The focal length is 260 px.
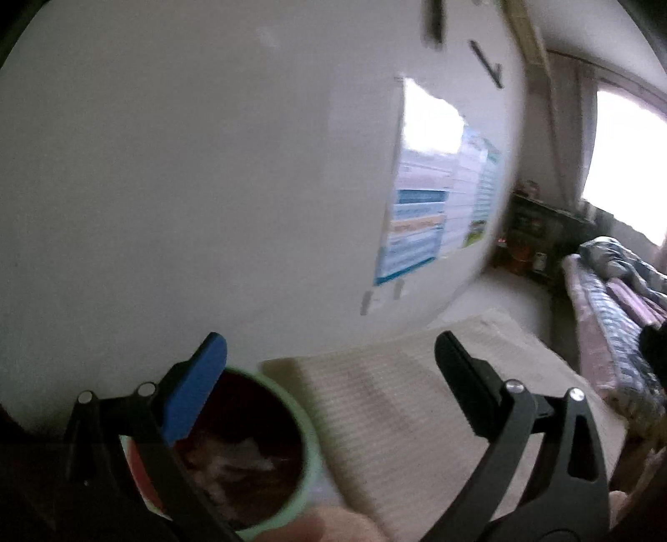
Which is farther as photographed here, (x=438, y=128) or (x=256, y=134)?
(x=438, y=128)

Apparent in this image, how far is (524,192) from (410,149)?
2233 mm

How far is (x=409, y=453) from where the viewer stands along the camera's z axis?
0.801ft

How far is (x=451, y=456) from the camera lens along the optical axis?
235 mm

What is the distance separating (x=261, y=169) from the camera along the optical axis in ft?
1.21

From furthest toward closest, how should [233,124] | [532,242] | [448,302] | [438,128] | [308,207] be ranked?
1. [532,242]
2. [448,302]
3. [438,128]
4. [308,207]
5. [233,124]

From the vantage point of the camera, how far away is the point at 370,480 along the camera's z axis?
0.687ft

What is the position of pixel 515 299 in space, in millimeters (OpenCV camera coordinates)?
(1380, 279, 1554)

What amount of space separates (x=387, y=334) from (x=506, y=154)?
1498mm

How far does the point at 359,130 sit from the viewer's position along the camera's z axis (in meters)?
0.47

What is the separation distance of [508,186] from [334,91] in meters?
1.98

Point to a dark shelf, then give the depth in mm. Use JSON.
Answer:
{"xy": [530, 233], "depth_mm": 1931}

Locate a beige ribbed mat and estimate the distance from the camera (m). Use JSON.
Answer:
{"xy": [396, 409], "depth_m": 0.311}

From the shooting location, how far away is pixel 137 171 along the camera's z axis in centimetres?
24.5

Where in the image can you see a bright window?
(625, 166)

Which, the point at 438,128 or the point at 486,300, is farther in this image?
the point at 486,300

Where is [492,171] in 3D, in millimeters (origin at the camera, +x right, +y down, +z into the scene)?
(933, -530, 1204)

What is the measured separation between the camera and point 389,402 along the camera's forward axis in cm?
32.2

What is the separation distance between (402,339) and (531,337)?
35.9 cm

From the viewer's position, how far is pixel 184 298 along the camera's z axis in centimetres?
36.3
